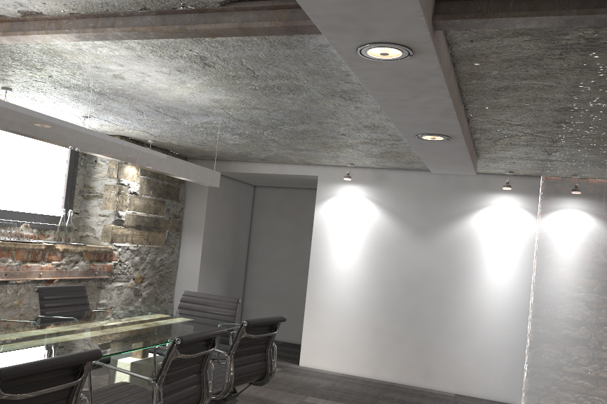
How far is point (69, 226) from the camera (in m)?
5.439
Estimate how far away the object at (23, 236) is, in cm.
502.7
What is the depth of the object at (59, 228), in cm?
538.9
